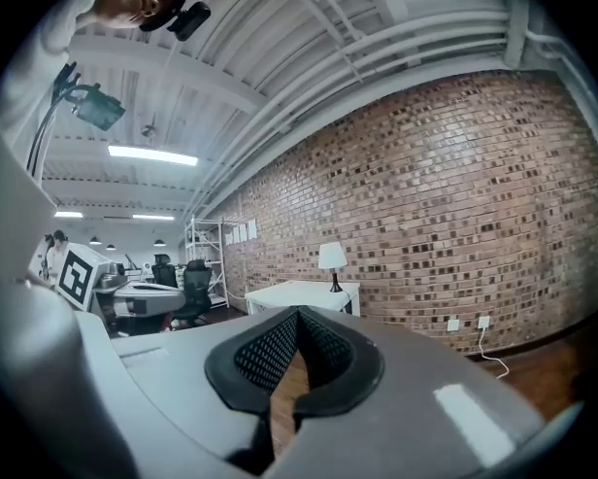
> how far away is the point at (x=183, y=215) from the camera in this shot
approx. 4.00 metres
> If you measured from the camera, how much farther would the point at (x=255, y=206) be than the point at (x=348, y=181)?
approx. 0.91 metres
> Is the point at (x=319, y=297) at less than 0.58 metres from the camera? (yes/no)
no
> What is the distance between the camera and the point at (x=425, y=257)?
approx. 0.87 metres
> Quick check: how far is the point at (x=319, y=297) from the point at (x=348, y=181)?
approx. 1.01 metres
